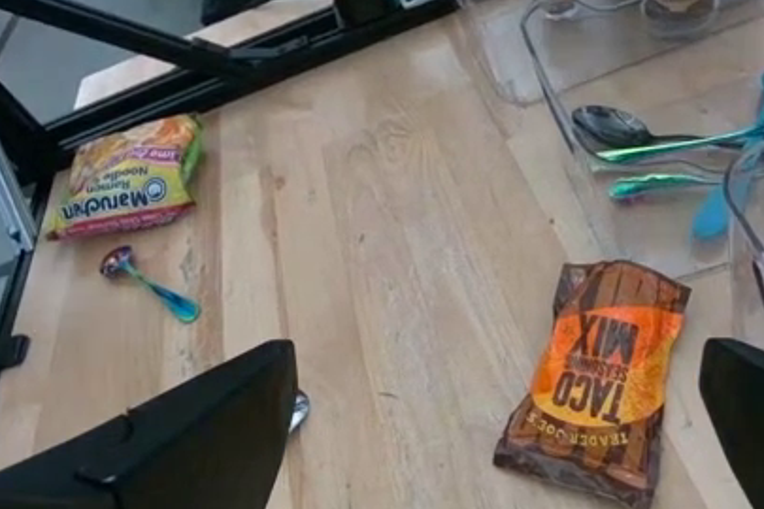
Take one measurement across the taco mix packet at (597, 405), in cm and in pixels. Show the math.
True size ≈ 12.0 cm
Endpoints: (569, 488), (644, 268)
Apparent size = √((644 − 569)² + (488 − 268)²) = 232 px
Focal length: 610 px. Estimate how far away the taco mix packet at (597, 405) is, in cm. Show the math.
Depth = focal length × true size ÷ apparent size = 610 × 12.0 ÷ 232 = 31.6 cm
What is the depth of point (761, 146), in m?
0.379
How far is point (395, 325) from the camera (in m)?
0.385
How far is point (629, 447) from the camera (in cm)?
28.9
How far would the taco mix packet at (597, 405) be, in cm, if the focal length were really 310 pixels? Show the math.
Depth = focal length × true size ÷ apparent size = 310 × 12.0 ÷ 232 = 16.0 cm
